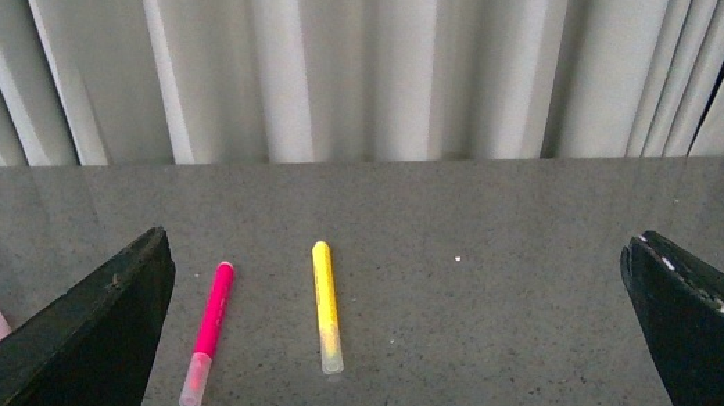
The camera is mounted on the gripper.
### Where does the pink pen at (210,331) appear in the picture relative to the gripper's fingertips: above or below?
Below

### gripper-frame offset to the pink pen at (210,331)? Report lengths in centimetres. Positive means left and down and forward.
11.3, 28.5, 21.2

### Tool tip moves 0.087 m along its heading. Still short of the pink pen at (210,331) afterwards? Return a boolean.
True

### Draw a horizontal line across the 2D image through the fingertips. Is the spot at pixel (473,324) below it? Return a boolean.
True

